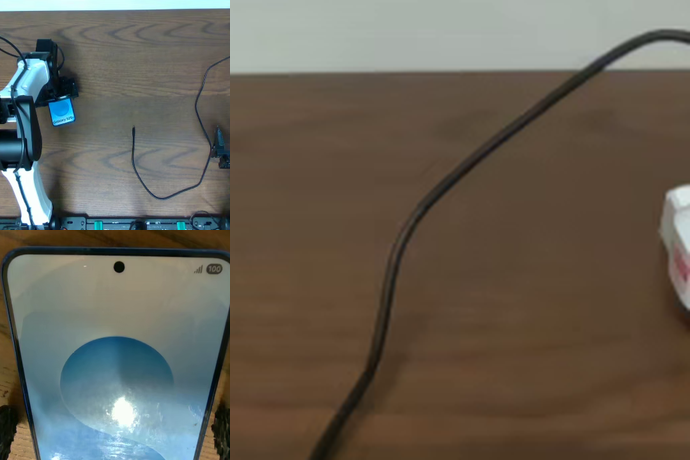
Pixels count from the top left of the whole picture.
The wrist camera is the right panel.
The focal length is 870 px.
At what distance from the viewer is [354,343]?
14.53 inches

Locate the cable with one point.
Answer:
(380, 319)

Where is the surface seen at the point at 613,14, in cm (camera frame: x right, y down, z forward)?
(10.7, -14.9, 59.9)

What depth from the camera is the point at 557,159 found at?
50.3 cm

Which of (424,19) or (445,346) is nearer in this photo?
(445,346)

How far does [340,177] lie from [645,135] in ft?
0.613

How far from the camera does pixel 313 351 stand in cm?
36.4

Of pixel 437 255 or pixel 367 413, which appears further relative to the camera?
pixel 437 255

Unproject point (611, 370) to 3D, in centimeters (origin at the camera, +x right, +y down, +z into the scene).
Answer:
(6.1, 5.7, 35.4)

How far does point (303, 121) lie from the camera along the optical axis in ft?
1.791

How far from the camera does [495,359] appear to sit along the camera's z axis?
0.360 metres

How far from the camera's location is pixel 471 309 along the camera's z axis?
0.388 m

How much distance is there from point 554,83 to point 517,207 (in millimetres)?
163

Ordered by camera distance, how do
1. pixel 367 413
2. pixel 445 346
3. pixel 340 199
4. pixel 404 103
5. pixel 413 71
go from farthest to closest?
pixel 413 71 → pixel 404 103 → pixel 340 199 → pixel 445 346 → pixel 367 413

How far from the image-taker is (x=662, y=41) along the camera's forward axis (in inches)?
23.24

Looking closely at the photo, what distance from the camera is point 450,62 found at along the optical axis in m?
0.615

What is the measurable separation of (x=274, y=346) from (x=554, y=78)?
315 mm

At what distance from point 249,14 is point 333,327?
29.8 centimetres
